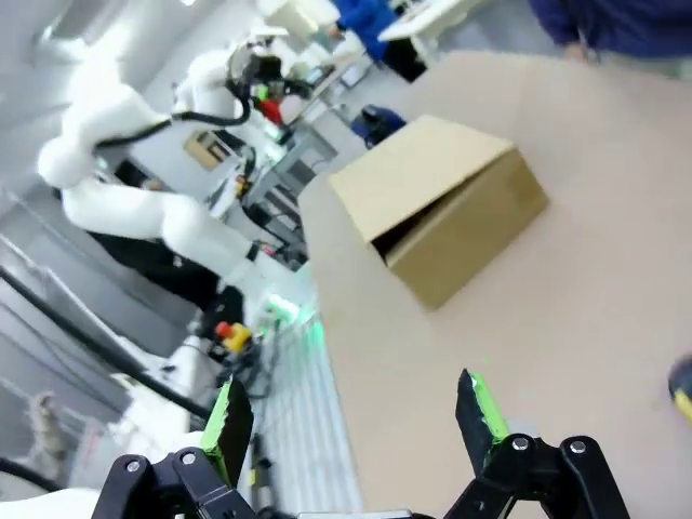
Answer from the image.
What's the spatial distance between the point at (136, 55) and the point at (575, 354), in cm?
About 485.4 cm.
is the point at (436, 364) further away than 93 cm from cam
no
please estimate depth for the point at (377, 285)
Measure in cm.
55.5 cm.
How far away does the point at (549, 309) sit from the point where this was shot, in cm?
Its depth is about 32.8 cm.
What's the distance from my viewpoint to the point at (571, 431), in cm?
24.8 cm or so.
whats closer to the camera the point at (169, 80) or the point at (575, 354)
The point at (575, 354), by the look of it.
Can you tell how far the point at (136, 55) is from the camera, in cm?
Maybe 355.7 cm.
